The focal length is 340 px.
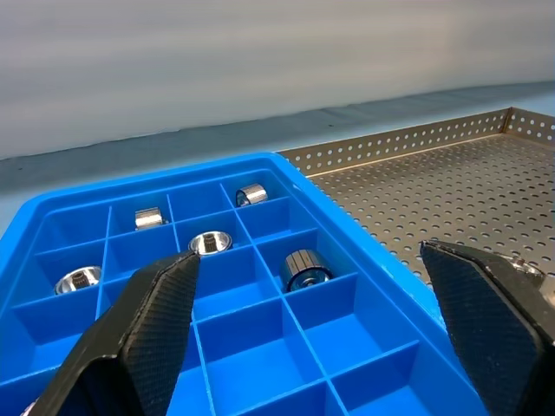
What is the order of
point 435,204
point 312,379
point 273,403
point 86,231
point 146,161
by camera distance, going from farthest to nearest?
point 146,161 > point 435,204 > point 86,231 > point 312,379 > point 273,403

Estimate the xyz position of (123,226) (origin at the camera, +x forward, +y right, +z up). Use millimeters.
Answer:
(322, -146, -15)

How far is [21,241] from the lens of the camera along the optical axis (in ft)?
0.819

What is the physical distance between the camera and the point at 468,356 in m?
0.081

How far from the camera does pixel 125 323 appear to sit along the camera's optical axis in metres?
0.065

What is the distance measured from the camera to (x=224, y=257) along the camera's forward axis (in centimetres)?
25.7

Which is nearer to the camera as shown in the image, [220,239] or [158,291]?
[158,291]

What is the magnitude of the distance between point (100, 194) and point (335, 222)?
22.2 centimetres

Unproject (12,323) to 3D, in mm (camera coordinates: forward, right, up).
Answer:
(204, -161, -68)

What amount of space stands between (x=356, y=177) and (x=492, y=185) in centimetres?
15.9

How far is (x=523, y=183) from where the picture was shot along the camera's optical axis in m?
0.401

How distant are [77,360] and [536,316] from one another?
0.274 feet

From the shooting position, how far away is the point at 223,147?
22.64 inches

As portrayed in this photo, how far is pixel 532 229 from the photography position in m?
0.321

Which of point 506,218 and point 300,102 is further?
point 300,102

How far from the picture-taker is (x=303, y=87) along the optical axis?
2.397 ft

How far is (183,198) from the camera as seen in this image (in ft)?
1.120

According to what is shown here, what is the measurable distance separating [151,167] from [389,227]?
361 mm

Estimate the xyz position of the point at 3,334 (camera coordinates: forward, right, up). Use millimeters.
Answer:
(194, -157, -71)

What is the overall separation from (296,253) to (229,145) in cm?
37.3

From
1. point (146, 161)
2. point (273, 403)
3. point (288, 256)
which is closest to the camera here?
point (273, 403)

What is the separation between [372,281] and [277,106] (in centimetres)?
58.5

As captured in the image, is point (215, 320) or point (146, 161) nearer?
point (215, 320)
